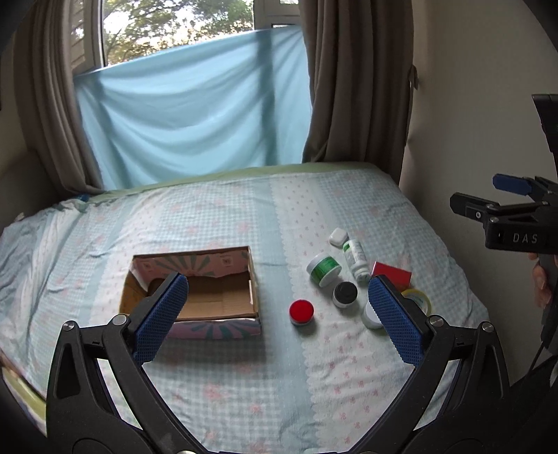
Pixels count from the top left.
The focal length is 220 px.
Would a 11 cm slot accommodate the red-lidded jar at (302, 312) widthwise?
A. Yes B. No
A
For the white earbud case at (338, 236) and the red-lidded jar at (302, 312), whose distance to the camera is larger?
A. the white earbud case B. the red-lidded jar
A
